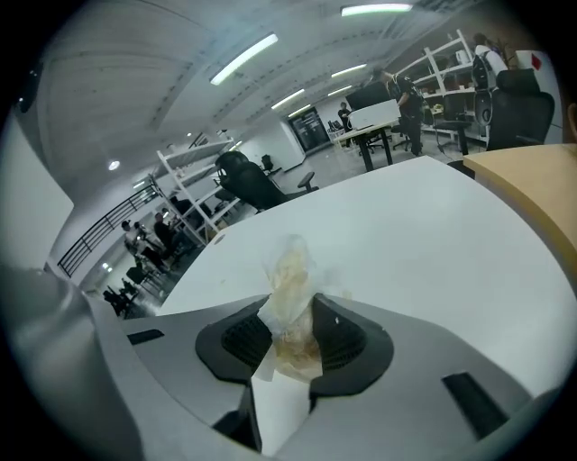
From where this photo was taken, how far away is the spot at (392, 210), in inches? 7.1 inches.
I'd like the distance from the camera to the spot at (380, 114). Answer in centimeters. 123.8 centimeters.
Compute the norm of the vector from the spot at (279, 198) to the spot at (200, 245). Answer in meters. 2.726 meters.
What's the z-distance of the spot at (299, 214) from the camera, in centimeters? 31.7 centimeters.
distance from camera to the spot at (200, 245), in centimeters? 271.7 centimeters.
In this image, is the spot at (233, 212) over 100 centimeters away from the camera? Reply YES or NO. YES.
